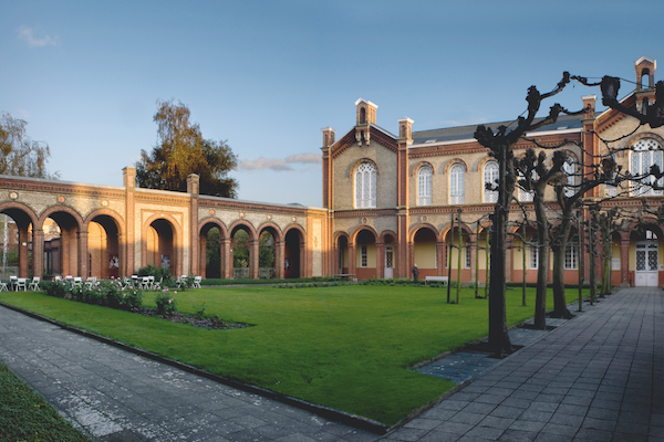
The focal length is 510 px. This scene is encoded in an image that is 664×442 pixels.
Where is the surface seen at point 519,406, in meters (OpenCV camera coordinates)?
(2.24, 2.21, 6.04)

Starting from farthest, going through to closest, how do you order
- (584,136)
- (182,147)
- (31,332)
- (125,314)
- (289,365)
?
(182,147)
(584,136)
(125,314)
(31,332)
(289,365)

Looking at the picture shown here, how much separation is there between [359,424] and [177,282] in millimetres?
20823

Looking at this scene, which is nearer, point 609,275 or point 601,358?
point 601,358

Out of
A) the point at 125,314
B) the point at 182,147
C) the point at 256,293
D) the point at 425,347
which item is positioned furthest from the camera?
the point at 182,147

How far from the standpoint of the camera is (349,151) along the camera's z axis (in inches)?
1539

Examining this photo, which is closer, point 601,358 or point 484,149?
point 601,358

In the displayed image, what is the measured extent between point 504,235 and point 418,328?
3.28 metres

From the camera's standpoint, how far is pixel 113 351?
910 cm

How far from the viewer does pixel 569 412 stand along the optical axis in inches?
227

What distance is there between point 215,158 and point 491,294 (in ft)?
123

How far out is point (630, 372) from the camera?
7.76 meters

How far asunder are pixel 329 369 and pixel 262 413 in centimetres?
197

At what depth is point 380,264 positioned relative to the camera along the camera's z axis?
124ft

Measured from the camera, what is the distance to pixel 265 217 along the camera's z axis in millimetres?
35719

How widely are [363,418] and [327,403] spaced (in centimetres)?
64

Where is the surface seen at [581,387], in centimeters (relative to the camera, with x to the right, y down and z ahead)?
(340, 227, 689)

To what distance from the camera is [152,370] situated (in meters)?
7.72

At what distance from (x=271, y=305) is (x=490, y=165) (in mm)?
22929

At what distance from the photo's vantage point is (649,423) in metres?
5.40

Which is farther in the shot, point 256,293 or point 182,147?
point 182,147

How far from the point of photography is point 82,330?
1095cm

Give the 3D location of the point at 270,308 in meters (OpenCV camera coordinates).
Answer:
(-1.94, 2.77, 15.95)
